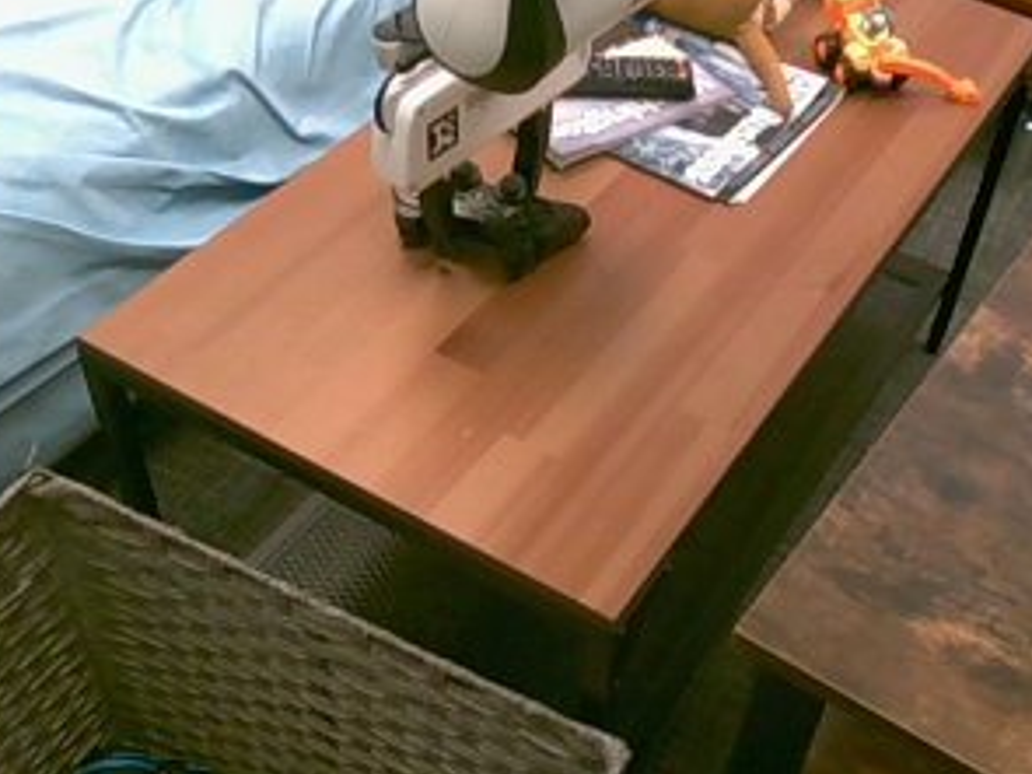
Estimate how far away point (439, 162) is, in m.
0.95
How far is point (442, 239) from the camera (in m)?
1.03
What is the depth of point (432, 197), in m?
1.00
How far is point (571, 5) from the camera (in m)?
0.76
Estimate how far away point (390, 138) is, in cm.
91.6
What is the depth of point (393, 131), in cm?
91.1
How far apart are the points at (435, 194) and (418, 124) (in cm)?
8.7
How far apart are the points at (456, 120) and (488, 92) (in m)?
0.04
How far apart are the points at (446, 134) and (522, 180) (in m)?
0.15
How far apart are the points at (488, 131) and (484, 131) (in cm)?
0.4
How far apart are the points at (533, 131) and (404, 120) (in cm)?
15.7
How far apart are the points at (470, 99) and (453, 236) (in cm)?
11.3
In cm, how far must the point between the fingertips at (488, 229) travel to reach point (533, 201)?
4.4
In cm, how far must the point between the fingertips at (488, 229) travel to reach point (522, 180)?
4.8
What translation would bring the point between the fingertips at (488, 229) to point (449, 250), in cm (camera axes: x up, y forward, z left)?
-2.1, -3.6, 2.6
